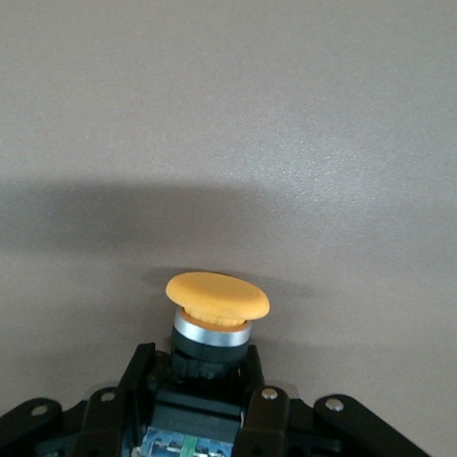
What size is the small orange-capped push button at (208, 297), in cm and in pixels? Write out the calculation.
Actual size ≈ 3.9 cm
Edges: (167, 288), (269, 311)
Size in the image = √((269 - 167)² + (311 - 288)²) = 105 px
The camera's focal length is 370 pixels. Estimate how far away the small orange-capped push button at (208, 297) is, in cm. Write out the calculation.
Depth = focal length · actual size / size in the image = 370 · 3.9 / 105 = 13.7 cm
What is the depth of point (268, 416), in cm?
10.4
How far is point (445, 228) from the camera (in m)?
0.16
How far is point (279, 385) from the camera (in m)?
0.17
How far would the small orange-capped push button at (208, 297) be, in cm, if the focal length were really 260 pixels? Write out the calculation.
Depth = focal length · actual size / size in the image = 260 · 3.9 / 105 = 9.7 cm
